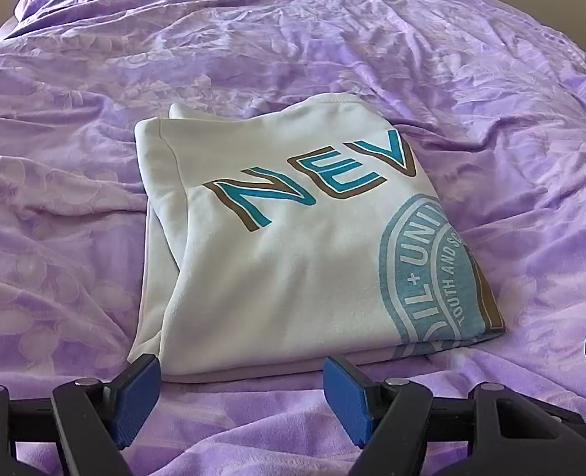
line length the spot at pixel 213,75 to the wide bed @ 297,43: 188 millimeters
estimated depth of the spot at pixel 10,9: 1506 millimeters
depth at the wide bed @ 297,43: 656 millimeters
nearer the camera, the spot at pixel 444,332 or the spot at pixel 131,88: the spot at pixel 444,332
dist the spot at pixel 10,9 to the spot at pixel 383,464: 2236 millimeters
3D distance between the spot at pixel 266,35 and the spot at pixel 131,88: 270 millimeters
